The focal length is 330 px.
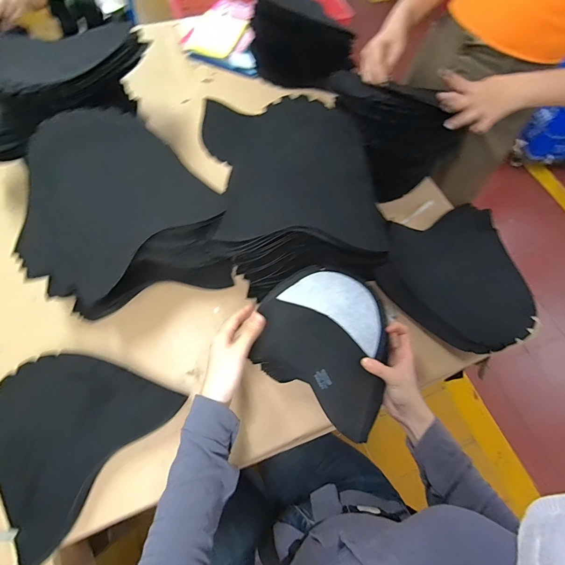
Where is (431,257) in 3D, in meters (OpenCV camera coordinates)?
(0.280, -0.047, 0.619)

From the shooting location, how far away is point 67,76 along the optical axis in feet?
1.72

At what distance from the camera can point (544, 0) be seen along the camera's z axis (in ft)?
1.64

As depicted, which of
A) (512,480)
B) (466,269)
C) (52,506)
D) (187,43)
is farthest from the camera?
(512,480)

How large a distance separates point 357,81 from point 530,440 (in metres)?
1.28

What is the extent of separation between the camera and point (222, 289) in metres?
0.60

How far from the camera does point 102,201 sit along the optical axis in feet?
1.61

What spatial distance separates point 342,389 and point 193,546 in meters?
0.24

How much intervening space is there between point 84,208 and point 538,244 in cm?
186.0

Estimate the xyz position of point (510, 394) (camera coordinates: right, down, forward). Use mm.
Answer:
(824, 406, 1193)

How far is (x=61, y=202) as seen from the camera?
0.48m

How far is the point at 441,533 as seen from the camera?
10.33 inches

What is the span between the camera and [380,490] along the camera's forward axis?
1.838 ft

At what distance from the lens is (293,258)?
1.878ft

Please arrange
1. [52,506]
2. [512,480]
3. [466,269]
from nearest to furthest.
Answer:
[52,506], [466,269], [512,480]

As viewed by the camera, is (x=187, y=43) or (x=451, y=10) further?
(x=187, y=43)

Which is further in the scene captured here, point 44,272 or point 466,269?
point 466,269

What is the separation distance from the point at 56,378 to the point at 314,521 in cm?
41.8

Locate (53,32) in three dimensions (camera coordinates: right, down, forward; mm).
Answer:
(-917, -1000, 1323)

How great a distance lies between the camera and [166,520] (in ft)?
1.14

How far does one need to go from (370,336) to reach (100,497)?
1.427 feet

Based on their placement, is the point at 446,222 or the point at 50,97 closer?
the point at 50,97

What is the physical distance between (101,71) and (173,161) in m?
0.22
